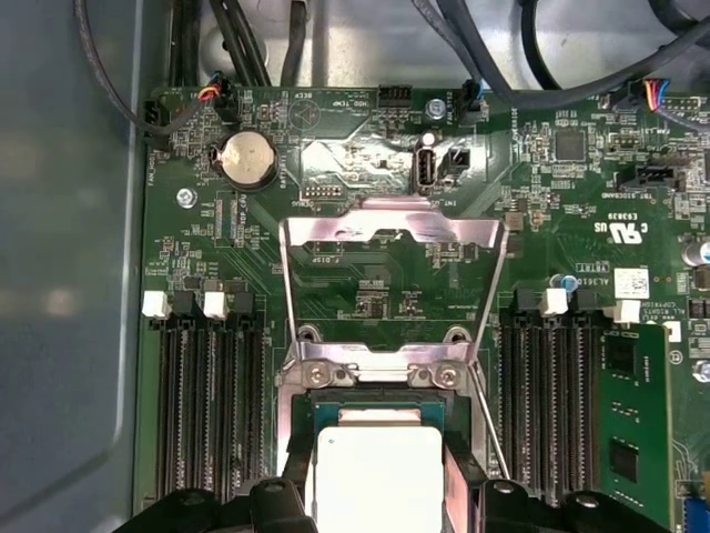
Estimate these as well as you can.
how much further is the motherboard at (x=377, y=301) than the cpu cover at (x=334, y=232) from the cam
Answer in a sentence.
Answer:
The gap is 44 mm.
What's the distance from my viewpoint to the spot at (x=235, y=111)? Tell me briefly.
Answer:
Looks like 166 mm.
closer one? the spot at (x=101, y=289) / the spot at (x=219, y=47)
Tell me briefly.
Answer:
The spot at (x=101, y=289).
